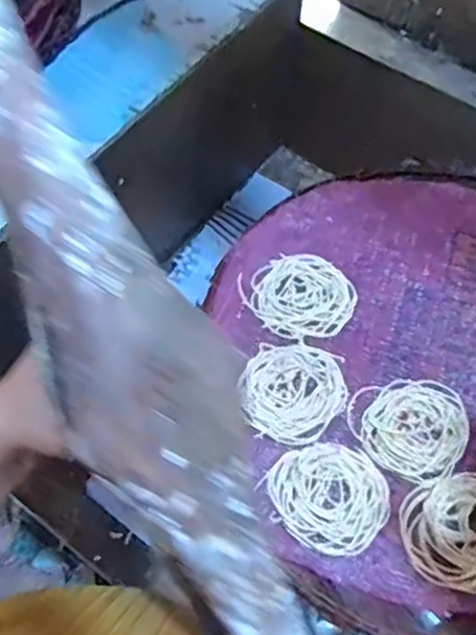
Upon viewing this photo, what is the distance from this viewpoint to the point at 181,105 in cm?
62.3

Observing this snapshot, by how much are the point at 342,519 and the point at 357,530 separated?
0.012 metres

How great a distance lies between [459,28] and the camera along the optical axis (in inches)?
32.31

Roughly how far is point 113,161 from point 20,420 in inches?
12.02

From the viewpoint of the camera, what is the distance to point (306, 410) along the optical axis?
0.476 metres

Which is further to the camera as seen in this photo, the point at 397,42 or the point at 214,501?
the point at 397,42

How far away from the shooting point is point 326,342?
0.508 m

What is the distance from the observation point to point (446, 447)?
468mm

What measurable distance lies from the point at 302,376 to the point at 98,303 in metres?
0.281

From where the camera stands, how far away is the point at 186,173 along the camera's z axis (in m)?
0.719

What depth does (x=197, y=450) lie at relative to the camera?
23.8cm

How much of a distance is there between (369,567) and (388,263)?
0.239m

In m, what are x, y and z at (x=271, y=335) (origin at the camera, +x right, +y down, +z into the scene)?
(0.025, 0.014, 0.508)

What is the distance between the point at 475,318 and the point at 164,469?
36.3 cm

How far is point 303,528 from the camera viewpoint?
43.4 centimetres

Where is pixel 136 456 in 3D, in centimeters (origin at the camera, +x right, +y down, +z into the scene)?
(-3.6, 5.0, 23.3)

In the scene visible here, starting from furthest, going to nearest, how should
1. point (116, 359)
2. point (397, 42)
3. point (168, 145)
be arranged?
1. point (397, 42)
2. point (168, 145)
3. point (116, 359)

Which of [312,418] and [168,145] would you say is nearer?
[312,418]

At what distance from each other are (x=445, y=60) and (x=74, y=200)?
0.741 metres

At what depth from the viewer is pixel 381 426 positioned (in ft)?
1.558

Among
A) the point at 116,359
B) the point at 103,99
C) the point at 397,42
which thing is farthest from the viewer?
the point at 397,42

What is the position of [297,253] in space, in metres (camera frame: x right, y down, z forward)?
(0.048, -0.052, 0.548)

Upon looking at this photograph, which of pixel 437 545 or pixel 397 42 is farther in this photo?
pixel 397 42
